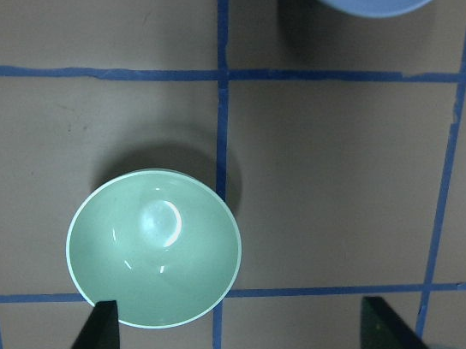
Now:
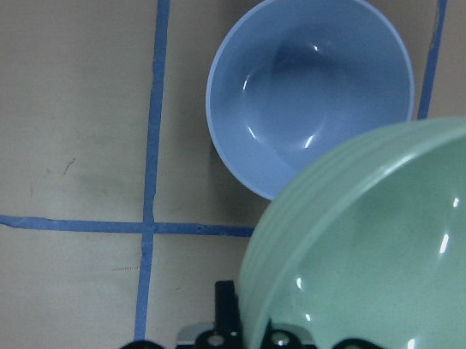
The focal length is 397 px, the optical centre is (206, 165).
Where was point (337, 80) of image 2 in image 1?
out of view
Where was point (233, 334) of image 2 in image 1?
on the gripper
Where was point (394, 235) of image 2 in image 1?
out of view
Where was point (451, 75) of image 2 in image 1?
out of view
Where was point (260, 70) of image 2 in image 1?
out of view
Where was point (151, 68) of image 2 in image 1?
out of view
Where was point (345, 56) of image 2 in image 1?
out of view
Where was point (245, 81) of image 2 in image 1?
out of view
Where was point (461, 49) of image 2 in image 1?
out of view
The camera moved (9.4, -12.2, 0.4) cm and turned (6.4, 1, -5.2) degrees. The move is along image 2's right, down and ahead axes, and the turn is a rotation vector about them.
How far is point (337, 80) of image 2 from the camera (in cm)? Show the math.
Same point in image 1: out of view, so can't triangulate
Estimated depth ≈ 32.8 cm
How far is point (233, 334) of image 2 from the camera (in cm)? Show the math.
Same point in image 1: it moves with the camera, so can't triangulate
Estimated depth ≈ 12.0 cm
